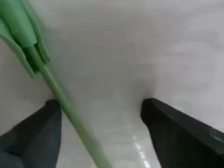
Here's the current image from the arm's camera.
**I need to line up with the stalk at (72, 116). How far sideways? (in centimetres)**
1.6 centimetres to the left

